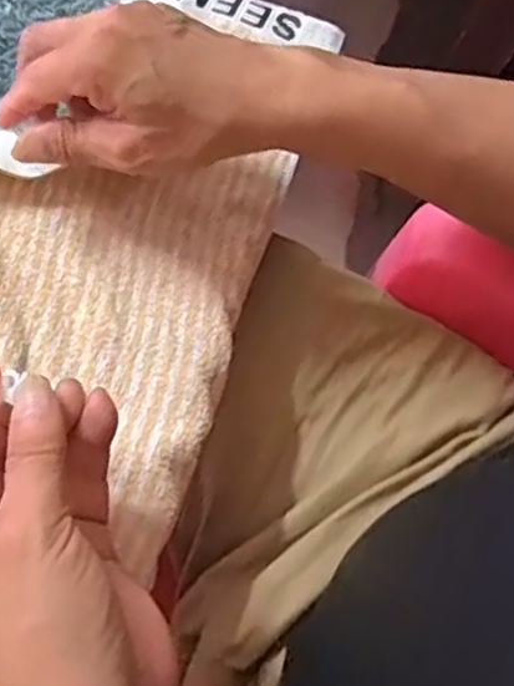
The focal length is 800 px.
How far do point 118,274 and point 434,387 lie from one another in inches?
7.31

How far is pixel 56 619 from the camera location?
0.256 meters

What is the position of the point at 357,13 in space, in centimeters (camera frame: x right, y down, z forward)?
(20.9, -69.3, 165.6)

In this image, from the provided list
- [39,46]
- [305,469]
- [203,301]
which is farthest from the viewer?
[305,469]

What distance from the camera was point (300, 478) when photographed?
1.510 ft

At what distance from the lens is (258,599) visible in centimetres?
42.3

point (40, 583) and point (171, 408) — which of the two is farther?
point (171, 408)

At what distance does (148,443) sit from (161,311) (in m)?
0.070

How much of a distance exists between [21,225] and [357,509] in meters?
0.230

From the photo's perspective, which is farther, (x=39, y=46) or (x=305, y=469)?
(x=305, y=469)

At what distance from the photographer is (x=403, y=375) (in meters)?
0.471

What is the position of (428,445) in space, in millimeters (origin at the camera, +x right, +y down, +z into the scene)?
(87, 51, 463)

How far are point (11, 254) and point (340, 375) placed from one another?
197 millimetres

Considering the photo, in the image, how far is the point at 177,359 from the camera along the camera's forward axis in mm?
403

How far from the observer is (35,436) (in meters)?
0.290

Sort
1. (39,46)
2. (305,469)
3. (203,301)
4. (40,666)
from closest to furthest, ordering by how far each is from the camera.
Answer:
(40,666), (39,46), (203,301), (305,469)

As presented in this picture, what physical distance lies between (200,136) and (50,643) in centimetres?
21.2

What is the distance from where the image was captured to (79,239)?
0.417 m

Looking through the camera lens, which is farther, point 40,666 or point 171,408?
point 171,408

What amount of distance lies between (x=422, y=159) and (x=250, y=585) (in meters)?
0.227

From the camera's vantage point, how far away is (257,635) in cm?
41.4

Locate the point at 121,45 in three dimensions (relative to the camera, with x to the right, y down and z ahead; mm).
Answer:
(-59, -130, 331)

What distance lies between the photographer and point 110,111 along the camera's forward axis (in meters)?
0.353
